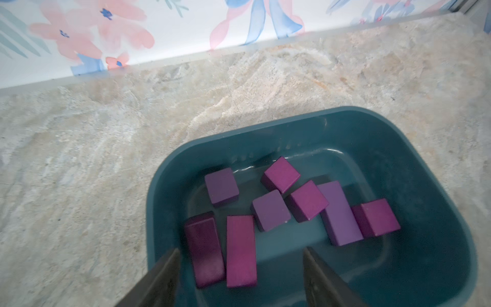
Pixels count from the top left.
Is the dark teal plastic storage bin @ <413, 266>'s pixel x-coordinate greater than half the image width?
yes
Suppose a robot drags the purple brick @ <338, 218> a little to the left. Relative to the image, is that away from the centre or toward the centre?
toward the centre
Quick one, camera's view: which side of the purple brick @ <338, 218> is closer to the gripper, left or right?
left
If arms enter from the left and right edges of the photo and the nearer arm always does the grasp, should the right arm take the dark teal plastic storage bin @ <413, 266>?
yes
